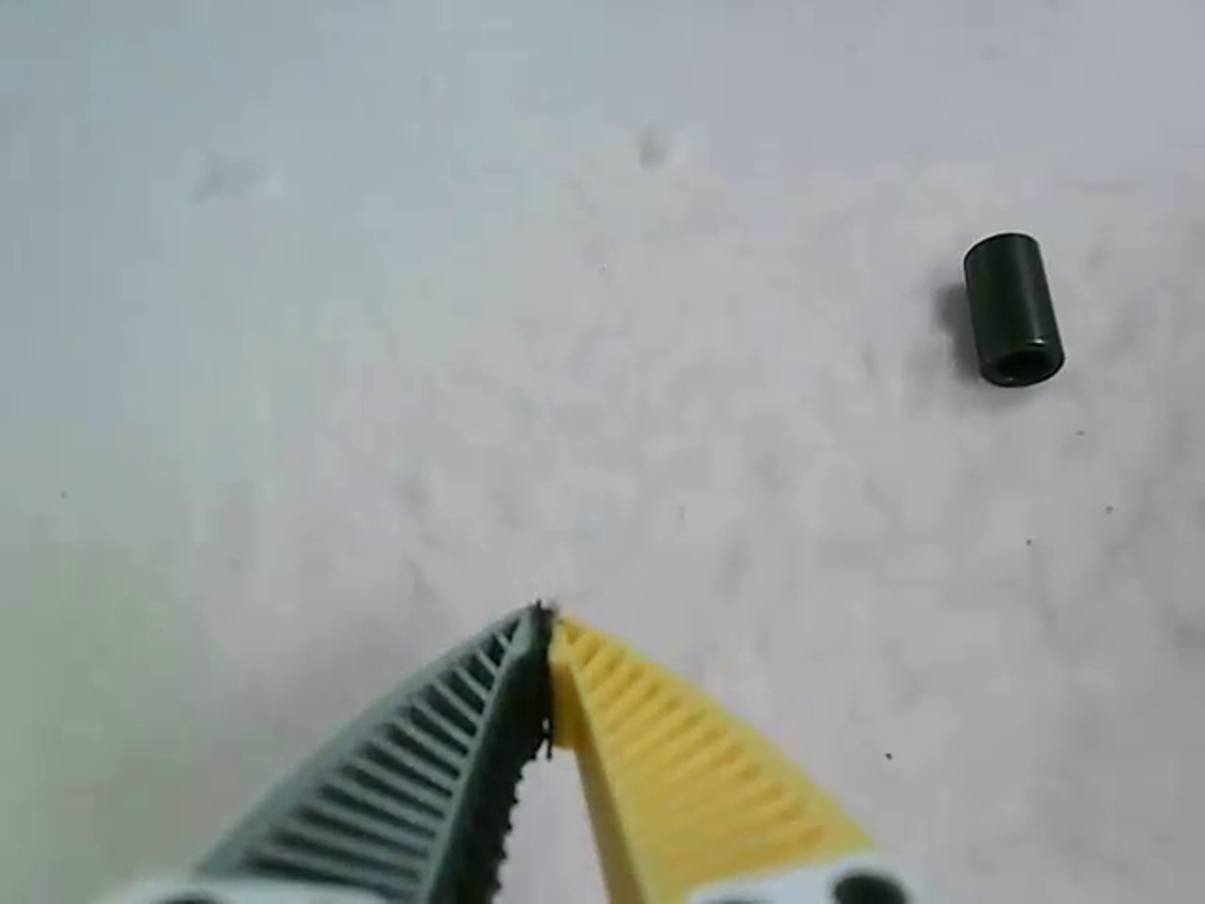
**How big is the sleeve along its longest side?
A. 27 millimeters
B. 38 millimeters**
B

